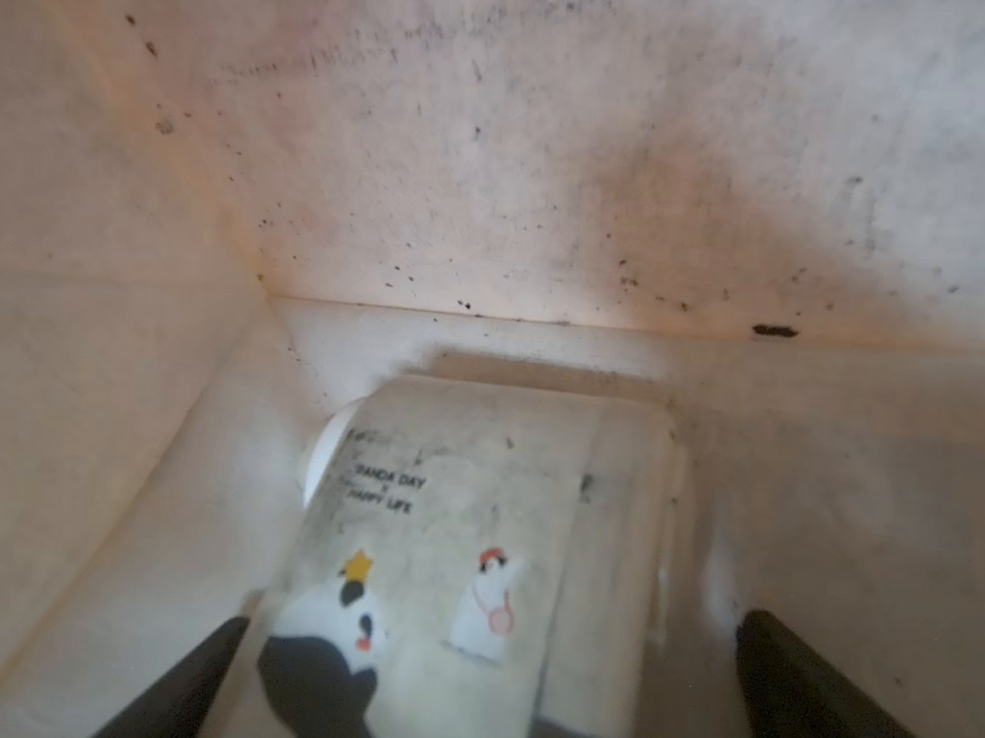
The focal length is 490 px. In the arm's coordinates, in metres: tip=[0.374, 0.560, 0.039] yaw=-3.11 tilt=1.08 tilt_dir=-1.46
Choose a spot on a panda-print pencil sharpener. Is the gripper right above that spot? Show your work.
Panda-print pencil sharpener: pixel (455, 546)
Spot straight below the gripper: (498, 650)
Offset right in the image ≈ -0.005 m
Offset up in the image ≈ 0.012 m
Image right, in the arm's axes = (cos(yaw), sin(yaw)) = (cos(-3.11), sin(-3.11)) = (-1.000, -0.032)
Image up, in the arm's axes = (-sin(yaw), cos(yaw)) = (0.032, -1.000)
Move = offset right * image right + offset up * image up = -0.005 * (-1.000, -0.032) + 0.012 * (0.032, -1.000) = (0.005, -0.012) m
New position = tip + move = (0.374, 0.560) + (0.005, -0.012) = (0.379, 0.548) m
Distance to move = sqrt(0.005^2 + (-0.012)^2) = 0.013 m
Lined up (within 0.02 m)? 0.013 < 0.02, so yes
